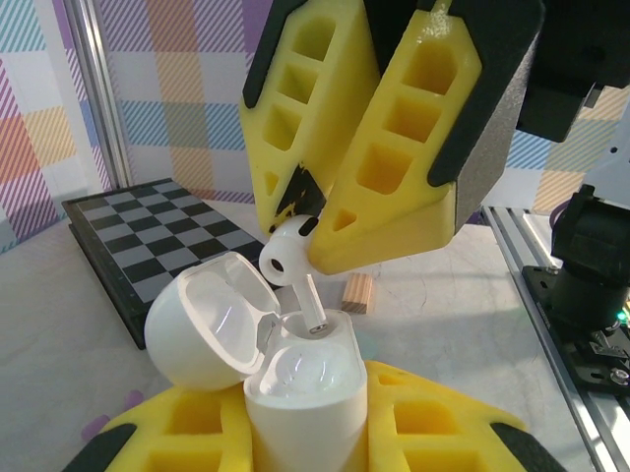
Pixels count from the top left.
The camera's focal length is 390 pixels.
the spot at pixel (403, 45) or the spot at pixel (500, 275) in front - the spot at pixel (403, 45)
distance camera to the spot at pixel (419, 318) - 0.431 meters
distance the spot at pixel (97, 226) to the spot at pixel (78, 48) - 0.382 meters
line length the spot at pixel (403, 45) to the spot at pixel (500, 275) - 0.492 meters
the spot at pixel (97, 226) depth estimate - 0.539 meters
